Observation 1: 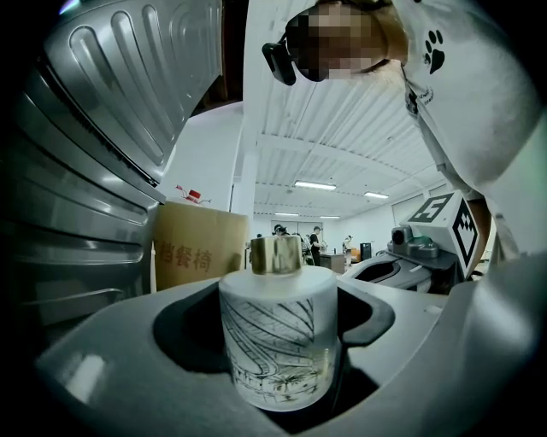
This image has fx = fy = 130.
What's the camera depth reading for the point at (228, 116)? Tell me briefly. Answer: Estimated at 4.4 ft.
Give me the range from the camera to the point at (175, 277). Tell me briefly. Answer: Around 1.4 ft.
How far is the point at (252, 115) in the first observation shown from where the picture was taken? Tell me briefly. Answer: Close to 4.7 ft.
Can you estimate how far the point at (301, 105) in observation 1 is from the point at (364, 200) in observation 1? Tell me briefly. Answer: They're about 14.6 ft apart.
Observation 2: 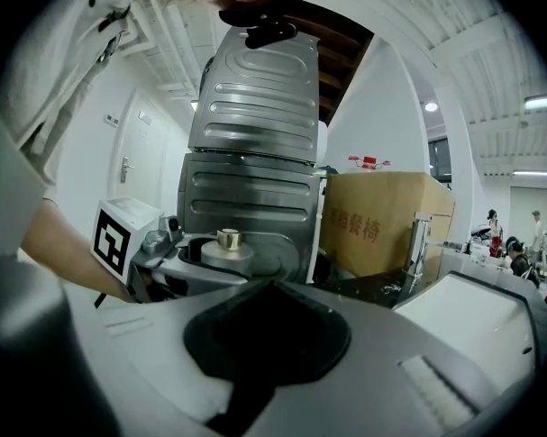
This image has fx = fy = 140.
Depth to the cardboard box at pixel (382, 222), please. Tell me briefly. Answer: 1.4 ft, roughly.
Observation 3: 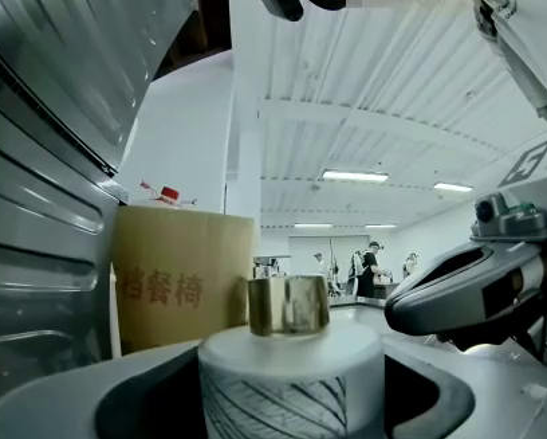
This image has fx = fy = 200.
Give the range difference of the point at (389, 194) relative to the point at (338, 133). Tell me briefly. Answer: The point at (389, 194) is farther by 6.0 ft.
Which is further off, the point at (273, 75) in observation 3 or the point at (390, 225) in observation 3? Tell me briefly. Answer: The point at (390, 225) in observation 3 is further.
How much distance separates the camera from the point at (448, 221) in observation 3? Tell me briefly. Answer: About 13.9 ft.
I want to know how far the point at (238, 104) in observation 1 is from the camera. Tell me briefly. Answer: Roughly 4.4 ft.
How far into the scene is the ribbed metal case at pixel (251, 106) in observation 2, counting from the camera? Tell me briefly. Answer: That's 1.3 ft.
